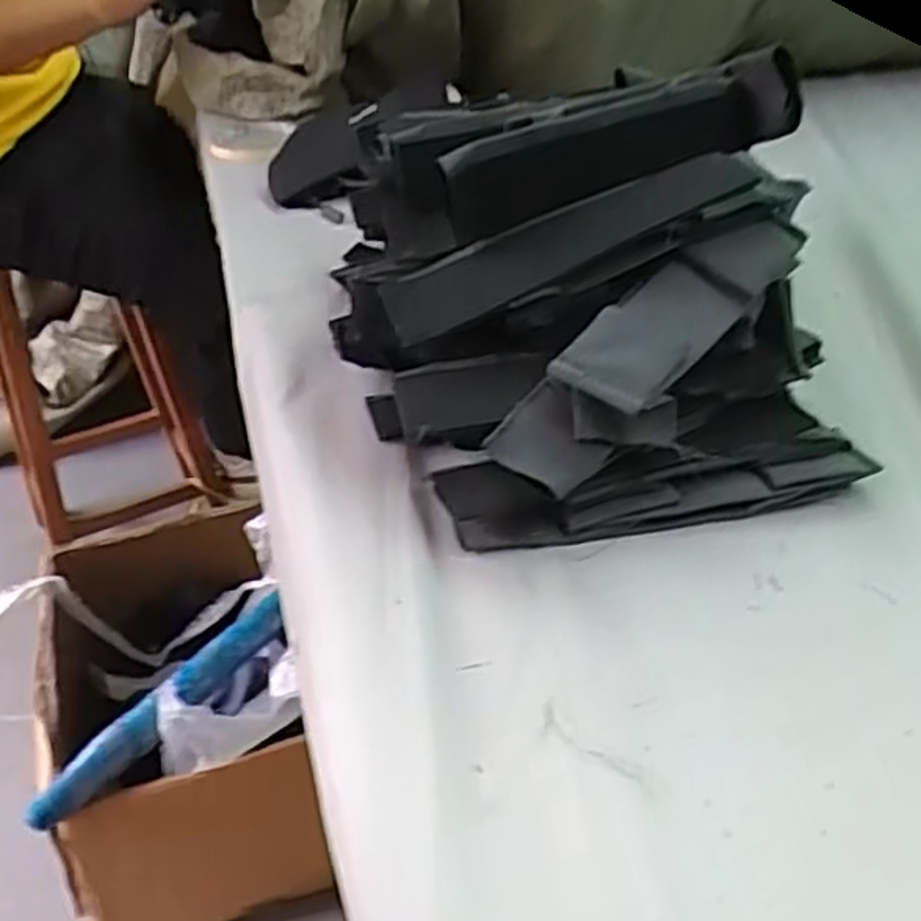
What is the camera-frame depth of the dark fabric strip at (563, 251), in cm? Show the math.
Opposite edges: (388, 320), (746, 164)
Physical size across the view ≈ 19.3 cm
Size in pixels = √((746 − 388)² + (320 − 164)²) = 391 px
Focal length ≈ 950 px
Distance = focal length × physical size / size in pixels = 950 × 19.3 / 391 = 46.9 cm
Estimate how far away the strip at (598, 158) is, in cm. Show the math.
Opposite edges: (445, 197), (797, 78)
Physical size across the view ≈ 19.3 cm
Size in pixels = √((797 − 445)² + (197 − 78)²) = 372 px
Distance = focal length × physical size / size in pixels = 950 × 19.3 / 372 = 49.3 cm
